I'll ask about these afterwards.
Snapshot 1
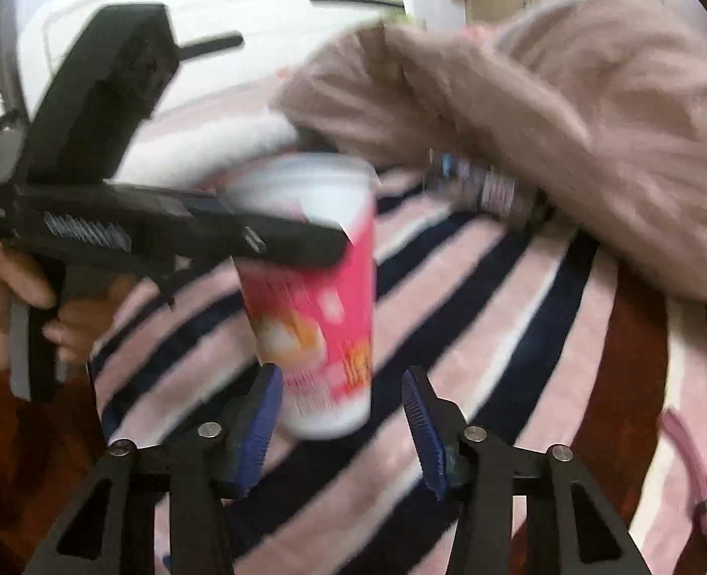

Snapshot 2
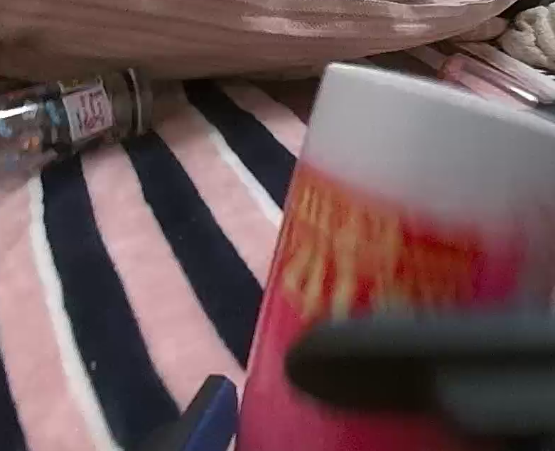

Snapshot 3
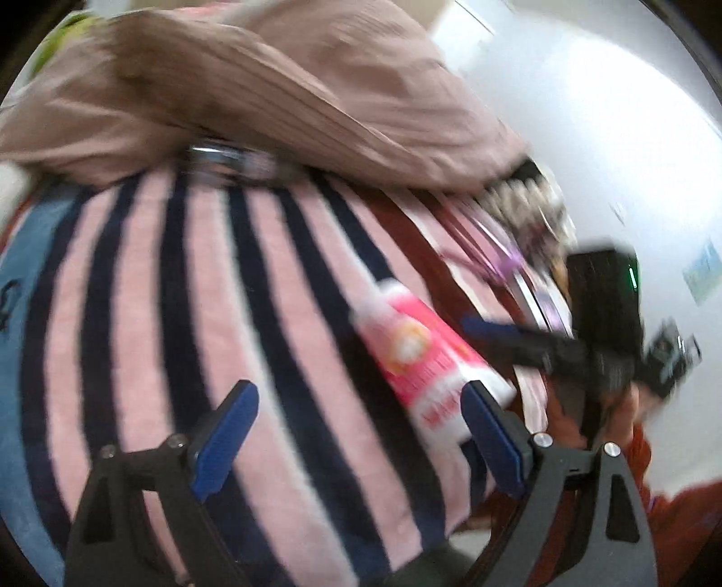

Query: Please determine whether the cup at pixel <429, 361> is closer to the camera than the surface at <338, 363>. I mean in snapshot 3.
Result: yes
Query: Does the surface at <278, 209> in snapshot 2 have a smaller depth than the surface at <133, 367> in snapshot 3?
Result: no
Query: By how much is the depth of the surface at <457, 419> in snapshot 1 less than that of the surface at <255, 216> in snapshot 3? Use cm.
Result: 19.6 cm
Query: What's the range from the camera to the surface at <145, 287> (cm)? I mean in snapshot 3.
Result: 16.8 cm
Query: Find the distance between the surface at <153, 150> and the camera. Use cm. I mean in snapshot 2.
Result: 30.8 cm
